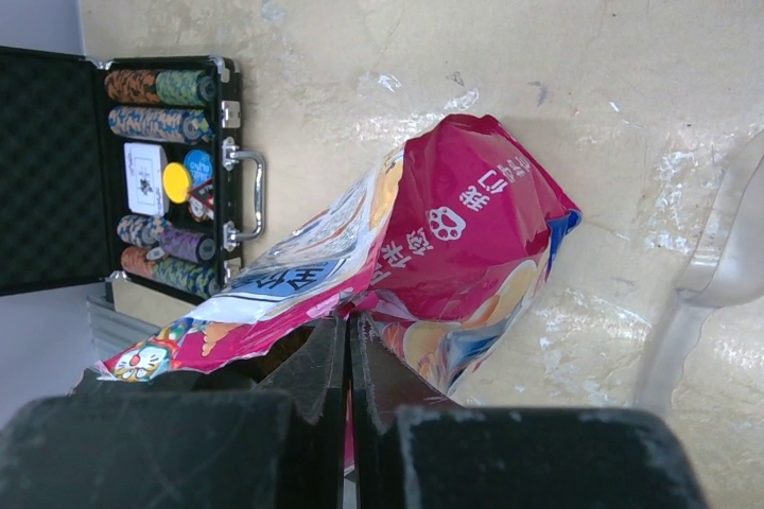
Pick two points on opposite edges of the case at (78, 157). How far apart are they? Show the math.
Actual size ≈ 29.9 cm
Endpoints: (78, 283), (79, 56)
Size in pixels = sqrt((79 - 78)^2 + (283 - 56)^2) = 227 px
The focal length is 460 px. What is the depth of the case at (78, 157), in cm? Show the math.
Depth = focal length * actual size / size in pixels = 460 * 29.9 / 227 = 60.6 cm
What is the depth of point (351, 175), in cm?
47.4
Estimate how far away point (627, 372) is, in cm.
38.0
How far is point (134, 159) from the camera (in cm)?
60.3
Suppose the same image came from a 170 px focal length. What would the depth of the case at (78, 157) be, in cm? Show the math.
Depth = focal length * actual size / size in pixels = 170 * 29.9 / 227 = 22.4 cm
